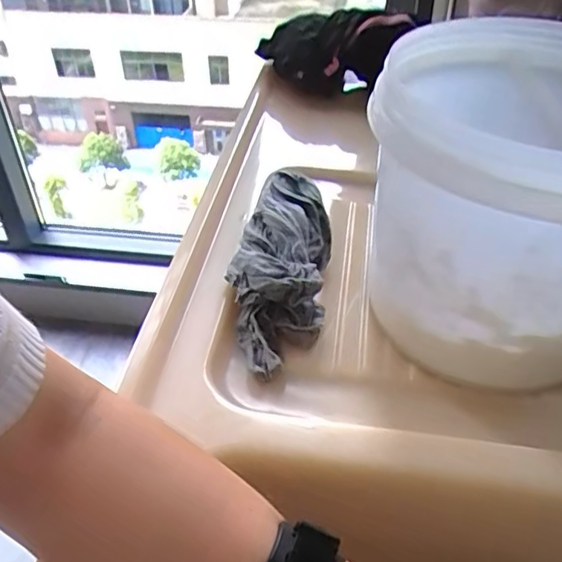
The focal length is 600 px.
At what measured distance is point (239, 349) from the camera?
0.433 metres

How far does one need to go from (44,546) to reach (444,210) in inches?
10.35

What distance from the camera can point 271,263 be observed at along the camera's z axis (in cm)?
43.1

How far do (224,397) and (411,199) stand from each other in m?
0.174

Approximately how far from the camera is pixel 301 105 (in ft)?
2.438

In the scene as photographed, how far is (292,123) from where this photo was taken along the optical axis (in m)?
0.770

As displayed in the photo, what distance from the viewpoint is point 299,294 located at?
0.430 metres

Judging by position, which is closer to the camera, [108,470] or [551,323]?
[108,470]

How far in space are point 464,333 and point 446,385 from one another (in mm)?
50

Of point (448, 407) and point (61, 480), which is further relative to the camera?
point (448, 407)

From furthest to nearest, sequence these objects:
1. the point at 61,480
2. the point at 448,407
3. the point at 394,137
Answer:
the point at 448,407 → the point at 394,137 → the point at 61,480

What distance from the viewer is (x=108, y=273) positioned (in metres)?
1.554

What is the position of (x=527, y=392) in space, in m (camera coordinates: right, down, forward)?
(0.164, 0.074, 0.396)

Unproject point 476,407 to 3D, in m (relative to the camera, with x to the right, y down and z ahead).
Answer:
(0.133, 0.086, 0.406)

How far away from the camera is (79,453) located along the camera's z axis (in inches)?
10.67

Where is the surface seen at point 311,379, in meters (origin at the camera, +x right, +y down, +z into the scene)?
(0.021, 0.068, 0.411)

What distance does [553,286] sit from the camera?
0.336 metres

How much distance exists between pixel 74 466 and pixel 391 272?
229mm

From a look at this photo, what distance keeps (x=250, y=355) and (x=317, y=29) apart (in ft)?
1.471

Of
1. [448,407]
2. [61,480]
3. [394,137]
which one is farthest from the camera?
[448,407]

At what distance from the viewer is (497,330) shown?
363mm

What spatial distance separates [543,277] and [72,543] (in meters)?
0.278

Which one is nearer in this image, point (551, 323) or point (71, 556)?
point (71, 556)
